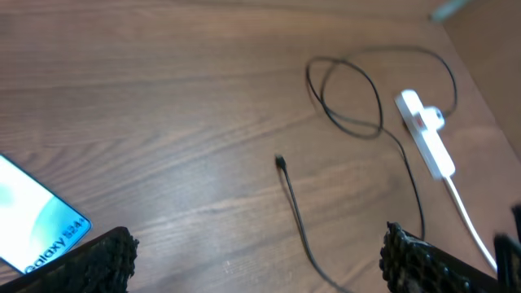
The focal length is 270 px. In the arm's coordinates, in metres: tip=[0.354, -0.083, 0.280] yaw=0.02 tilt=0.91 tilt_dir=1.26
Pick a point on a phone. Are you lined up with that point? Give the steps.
Phone: pixel (44, 226)
Spot straight below the gripper: (172, 249)
Offset right in the picture ~ -0.143 m
Offset up in the picture ~ 0.022 m
Picture right, in the arm's axes = (cos(yaw), sin(yaw)) = (cos(0.02), sin(0.02)) = (1.000, 0.020)
Picture up, in the arm's axes = (-sin(yaw), cos(yaw)) = (-0.020, 1.000)
Move = offset right * picture right + offset up * picture up = -0.143 * (1.000, 0.020) + 0.022 * (-0.020, 1.000) = (-0.143, 0.019) m
New position = tip + move = (0.354, -0.083) + (-0.143, 0.019) = (0.211, -0.064) m
Length of the move = sqrt((-0.143)**2 + 0.019**2) = 0.144 m
Lined up (within 0.02 m)? 0.144 >= 0.02, so no
